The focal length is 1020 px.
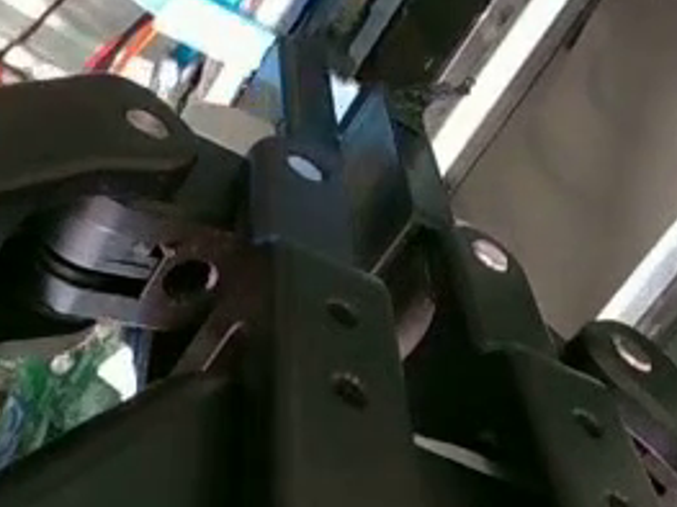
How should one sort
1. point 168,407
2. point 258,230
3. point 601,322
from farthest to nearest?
1. point 601,322
2. point 258,230
3. point 168,407

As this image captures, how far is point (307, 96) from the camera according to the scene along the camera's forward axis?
139 mm

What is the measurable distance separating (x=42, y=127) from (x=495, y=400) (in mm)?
52

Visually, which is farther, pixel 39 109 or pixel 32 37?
pixel 32 37

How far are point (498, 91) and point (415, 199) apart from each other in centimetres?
5.6

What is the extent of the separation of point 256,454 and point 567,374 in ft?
0.129

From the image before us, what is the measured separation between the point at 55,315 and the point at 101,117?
2.2 cm

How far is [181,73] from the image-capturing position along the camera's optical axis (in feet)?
0.821

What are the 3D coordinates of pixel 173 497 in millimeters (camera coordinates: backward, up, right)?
(-75, -18, -12)

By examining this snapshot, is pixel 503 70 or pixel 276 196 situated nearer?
pixel 276 196

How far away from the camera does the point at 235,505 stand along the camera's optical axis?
0.076m

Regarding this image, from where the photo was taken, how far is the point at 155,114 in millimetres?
114

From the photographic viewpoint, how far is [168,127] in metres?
0.113

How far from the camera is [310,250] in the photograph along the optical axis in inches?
3.91

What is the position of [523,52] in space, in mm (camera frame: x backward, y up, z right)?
(-177, 35, 32)

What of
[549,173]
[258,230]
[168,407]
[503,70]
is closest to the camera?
[168,407]

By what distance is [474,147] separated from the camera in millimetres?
341

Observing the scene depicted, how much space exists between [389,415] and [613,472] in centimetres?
2.2

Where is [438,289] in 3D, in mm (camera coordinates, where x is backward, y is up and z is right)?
(-120, -4, 11)

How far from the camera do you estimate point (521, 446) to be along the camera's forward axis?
3.70 inches

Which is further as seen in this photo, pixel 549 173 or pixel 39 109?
pixel 549 173

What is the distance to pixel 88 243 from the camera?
0.345 ft
